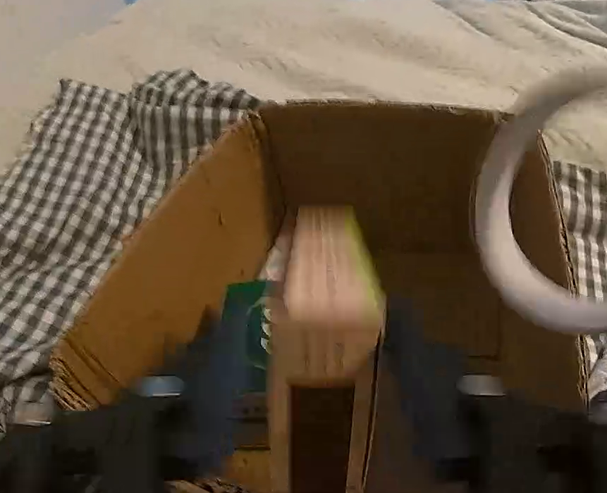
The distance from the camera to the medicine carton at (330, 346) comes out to 0.10 m.
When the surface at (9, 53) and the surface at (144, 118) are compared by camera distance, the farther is the surface at (9, 53).
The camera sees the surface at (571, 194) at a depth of 0.39 m.
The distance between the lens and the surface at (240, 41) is 0.61 m.
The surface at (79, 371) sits 0.20 m from the camera.
